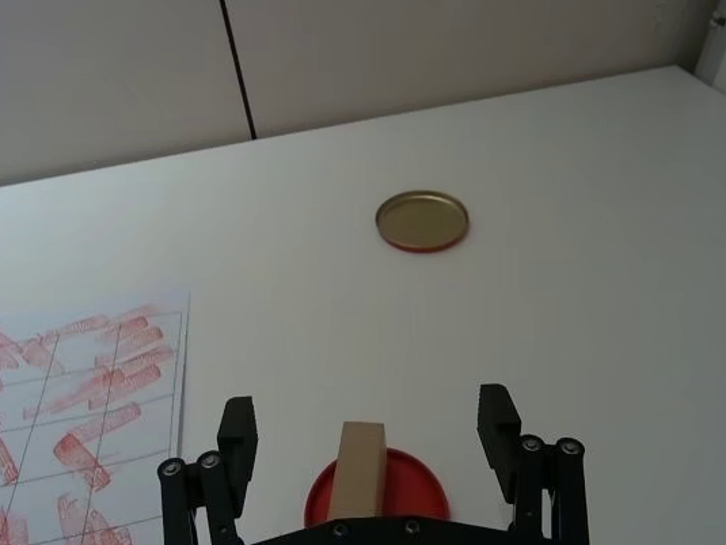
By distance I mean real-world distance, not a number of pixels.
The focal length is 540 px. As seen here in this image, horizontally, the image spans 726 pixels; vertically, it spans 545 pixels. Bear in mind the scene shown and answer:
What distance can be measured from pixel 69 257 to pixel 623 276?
0.381m

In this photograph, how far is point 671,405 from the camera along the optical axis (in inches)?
10.81

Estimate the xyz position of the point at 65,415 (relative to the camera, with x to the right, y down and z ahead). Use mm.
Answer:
(-165, 79, 291)

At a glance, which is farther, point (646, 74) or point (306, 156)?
point (646, 74)

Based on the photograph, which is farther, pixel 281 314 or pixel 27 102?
pixel 27 102

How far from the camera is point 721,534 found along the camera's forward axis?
22.9cm

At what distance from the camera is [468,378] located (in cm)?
29.5

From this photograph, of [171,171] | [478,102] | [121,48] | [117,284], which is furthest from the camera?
[478,102]

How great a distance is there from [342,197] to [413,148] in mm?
85

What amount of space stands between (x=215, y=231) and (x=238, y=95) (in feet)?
0.454

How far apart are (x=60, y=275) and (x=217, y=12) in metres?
0.231

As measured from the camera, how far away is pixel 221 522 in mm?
133

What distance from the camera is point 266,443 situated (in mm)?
274

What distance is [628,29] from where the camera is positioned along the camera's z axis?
48.8 cm

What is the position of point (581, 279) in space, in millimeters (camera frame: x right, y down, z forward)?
(138, 4, 341)

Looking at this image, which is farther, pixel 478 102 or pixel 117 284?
pixel 478 102

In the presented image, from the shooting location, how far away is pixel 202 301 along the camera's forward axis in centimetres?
34.7

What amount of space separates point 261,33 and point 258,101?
5.8 centimetres

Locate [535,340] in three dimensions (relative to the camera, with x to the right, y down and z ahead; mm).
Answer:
(99, 39, 310)

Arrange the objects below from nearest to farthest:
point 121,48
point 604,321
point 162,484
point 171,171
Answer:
point 162,484 → point 604,321 → point 121,48 → point 171,171

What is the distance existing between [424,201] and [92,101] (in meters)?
0.286

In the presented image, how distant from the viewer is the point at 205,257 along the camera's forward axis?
0.374 metres

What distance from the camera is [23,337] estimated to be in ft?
1.090
